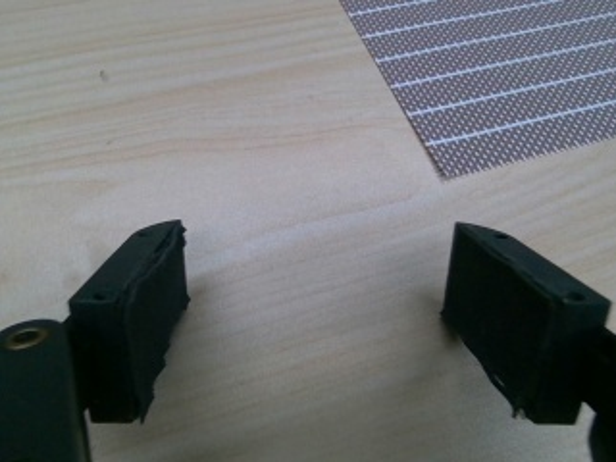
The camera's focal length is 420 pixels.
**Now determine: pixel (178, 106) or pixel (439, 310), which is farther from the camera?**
Pixel (178, 106)

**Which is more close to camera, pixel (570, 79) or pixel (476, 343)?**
Pixel (476, 343)

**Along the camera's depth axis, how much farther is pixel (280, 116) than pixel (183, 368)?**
36 mm

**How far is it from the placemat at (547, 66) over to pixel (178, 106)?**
126 mm

